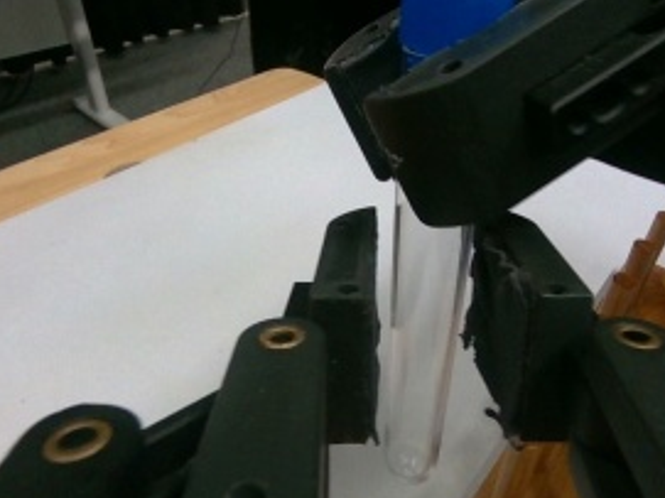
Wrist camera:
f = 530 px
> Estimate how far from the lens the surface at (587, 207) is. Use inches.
15.0 in
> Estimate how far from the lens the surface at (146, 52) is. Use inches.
86.2 in
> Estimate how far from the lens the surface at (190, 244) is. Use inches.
13.4 in
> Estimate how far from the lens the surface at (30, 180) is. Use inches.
16.7 in
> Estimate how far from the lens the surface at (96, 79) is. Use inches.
64.5 in
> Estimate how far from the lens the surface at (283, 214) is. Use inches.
14.4 in
